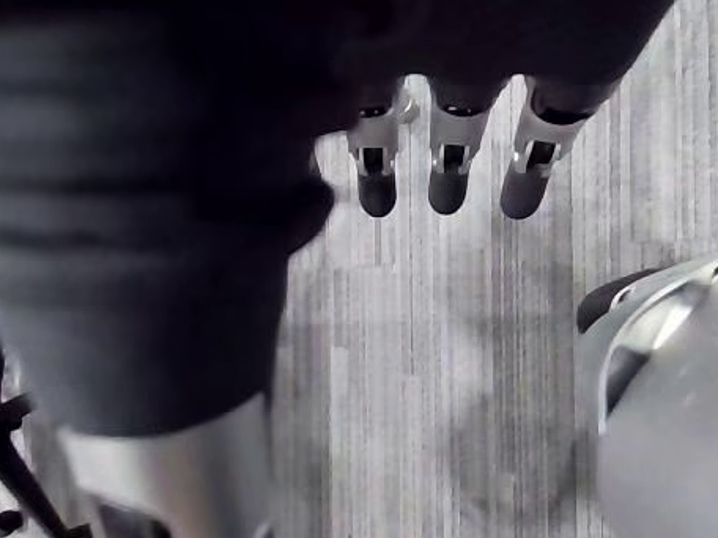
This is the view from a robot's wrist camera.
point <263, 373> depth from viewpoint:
0.068m
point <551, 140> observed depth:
0.144m
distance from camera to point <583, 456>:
0.553m
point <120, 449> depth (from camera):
0.064m
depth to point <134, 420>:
0.062m
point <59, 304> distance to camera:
0.055m
